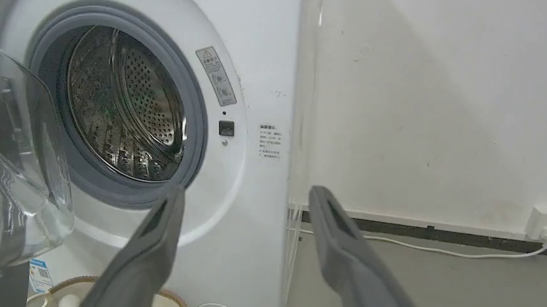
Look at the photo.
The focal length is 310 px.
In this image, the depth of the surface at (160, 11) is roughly 41.2cm.
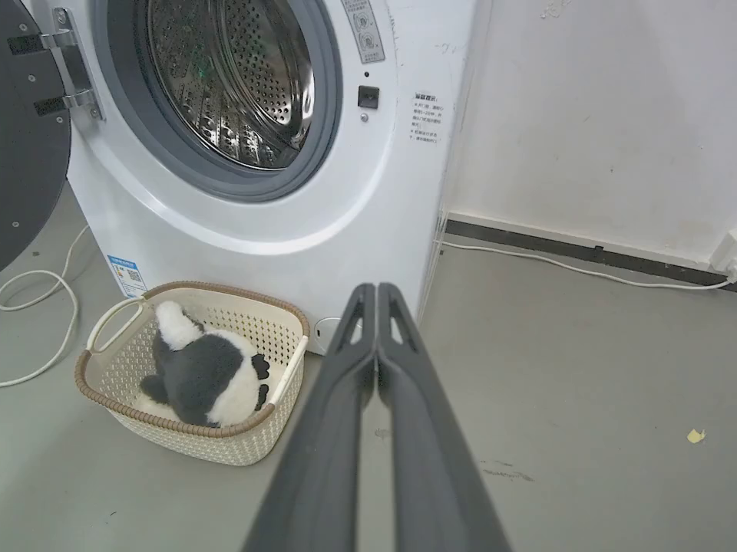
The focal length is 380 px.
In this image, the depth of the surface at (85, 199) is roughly 62.6cm.
